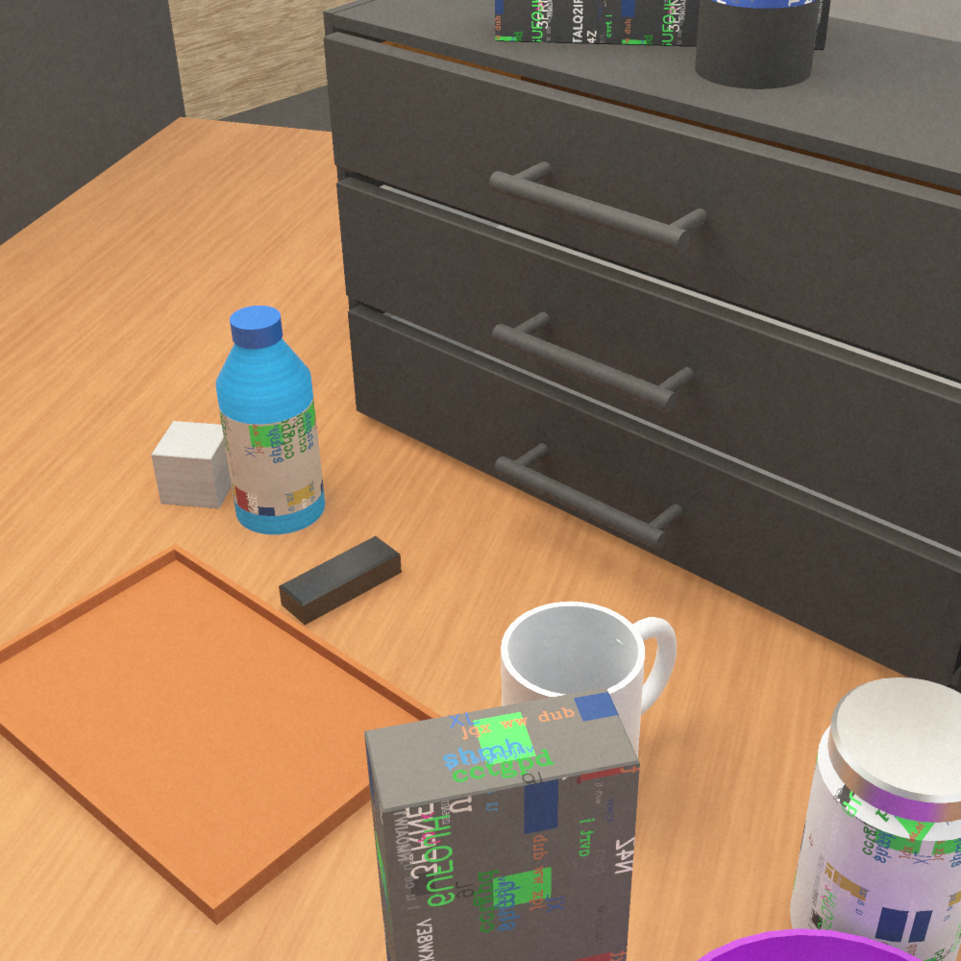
Determine whether the block near 192,465 or the tray near 197,725 is closer to the camera. Answer: the tray
Work out how far point 863,19 is from the camera's viewpoint. Answer: 429.5 centimetres
At what distance from the camera does the bottle near 269,427 appear? Answer: 79.5 centimetres
